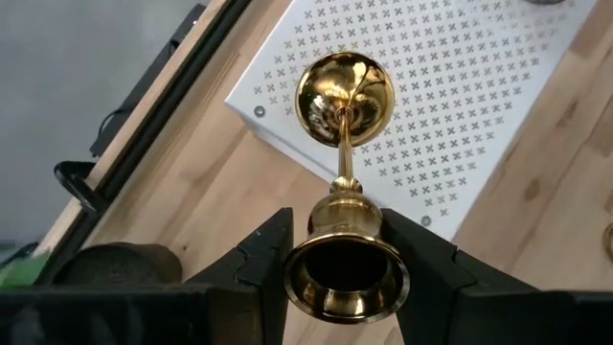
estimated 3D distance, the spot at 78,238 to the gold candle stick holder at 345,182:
0.42 m.
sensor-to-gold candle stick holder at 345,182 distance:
0.11 m.
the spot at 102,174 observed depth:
0.39 m.
